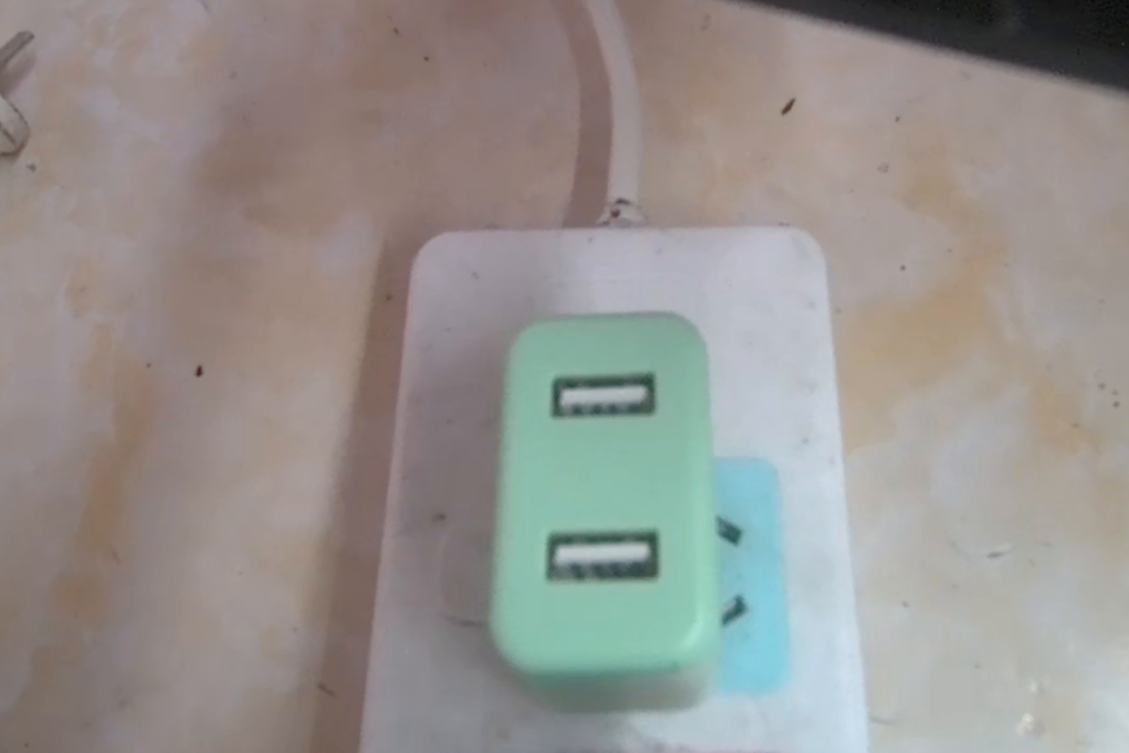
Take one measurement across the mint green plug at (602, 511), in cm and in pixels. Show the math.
True size ≈ 2.5 cm
Edges: (496, 511), (714, 511)
Size in pixels = 714 − 496 = 218 px
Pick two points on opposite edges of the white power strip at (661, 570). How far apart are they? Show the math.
True size ≈ 7.6 cm
Edges: (379, 580), (850, 564)
Size in pixels = √((850 − 379)² + (580 − 564)²) = 471 px
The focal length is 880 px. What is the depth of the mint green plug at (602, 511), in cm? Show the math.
Distance from the camera = focal length × true size ÷ size in pixels = 880 × 2.5 ÷ 218 = 10.1 cm
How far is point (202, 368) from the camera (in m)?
0.194
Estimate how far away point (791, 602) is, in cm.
13.8
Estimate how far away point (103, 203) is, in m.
0.212
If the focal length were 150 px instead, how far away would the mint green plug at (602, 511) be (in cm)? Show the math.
Distance from the camera = focal length × true size ÷ size in pixels = 150 × 2.5 ÷ 218 = 1.7 cm
